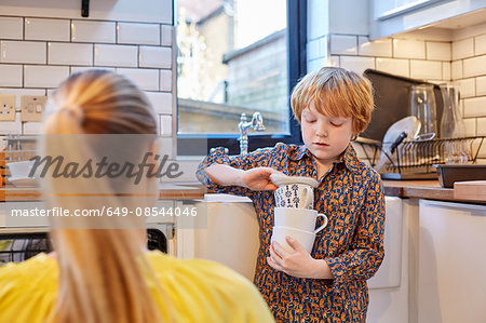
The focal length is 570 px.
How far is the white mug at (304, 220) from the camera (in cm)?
121.6
